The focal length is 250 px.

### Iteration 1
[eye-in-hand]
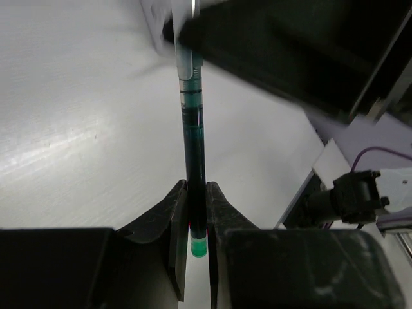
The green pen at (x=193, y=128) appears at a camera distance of 11cm.
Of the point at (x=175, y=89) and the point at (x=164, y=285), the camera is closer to the point at (x=164, y=285).
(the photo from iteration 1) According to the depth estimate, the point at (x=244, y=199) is 42cm from the camera.

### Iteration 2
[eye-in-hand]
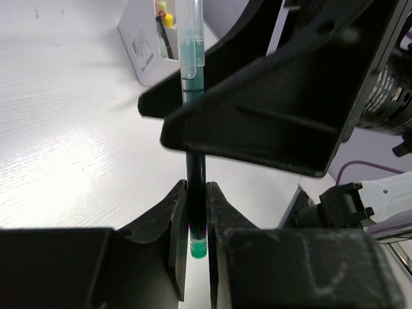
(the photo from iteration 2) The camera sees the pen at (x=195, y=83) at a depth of 11cm.
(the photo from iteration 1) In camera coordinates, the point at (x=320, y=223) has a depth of 50cm.
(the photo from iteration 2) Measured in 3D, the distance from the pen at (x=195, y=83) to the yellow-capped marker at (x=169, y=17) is 34cm.
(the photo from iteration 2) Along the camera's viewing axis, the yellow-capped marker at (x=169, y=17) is 39cm out.
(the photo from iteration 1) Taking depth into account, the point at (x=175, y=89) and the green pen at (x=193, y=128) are 31cm apart.
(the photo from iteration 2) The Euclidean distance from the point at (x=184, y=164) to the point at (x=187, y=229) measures 28cm.
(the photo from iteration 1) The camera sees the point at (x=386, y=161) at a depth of 67cm.
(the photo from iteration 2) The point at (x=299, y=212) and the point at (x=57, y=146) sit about 45cm from each other.
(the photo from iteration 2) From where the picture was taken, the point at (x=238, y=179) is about 48cm away.
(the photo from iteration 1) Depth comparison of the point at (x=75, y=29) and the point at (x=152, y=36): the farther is the point at (x=152, y=36).
